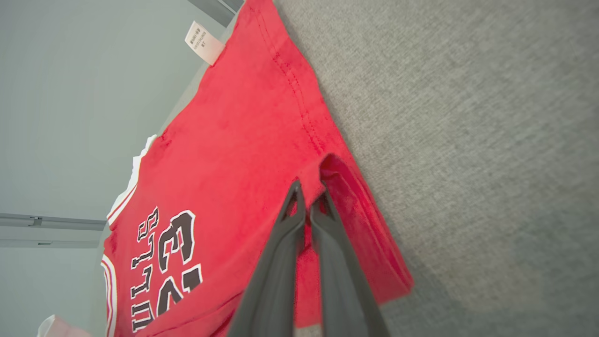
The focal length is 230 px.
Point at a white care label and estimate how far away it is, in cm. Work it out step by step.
Pixel: (202, 42)
Edges: (195, 52), (210, 34)
Size in pixels = √((210 − 195)² + (52 − 34)²) = 23 px
Real size ≈ 2.3 cm
Distance from the camera = focal length × real size ÷ size in pixels = 230 × 2.3 ÷ 23 = 23.0 cm
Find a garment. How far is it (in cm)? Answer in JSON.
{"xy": [252, 138], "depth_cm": 16.0}
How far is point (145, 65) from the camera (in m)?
0.56
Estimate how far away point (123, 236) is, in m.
0.31
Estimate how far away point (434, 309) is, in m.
0.08
